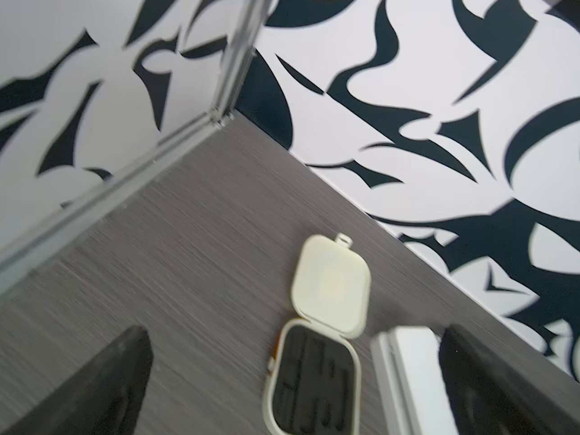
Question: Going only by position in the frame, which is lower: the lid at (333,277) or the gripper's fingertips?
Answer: the gripper's fingertips

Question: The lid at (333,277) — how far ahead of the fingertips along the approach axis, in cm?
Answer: 24cm

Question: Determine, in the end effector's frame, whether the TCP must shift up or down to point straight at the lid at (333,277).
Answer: down

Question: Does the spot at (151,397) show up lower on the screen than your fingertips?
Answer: yes

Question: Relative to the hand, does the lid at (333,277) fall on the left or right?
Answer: right

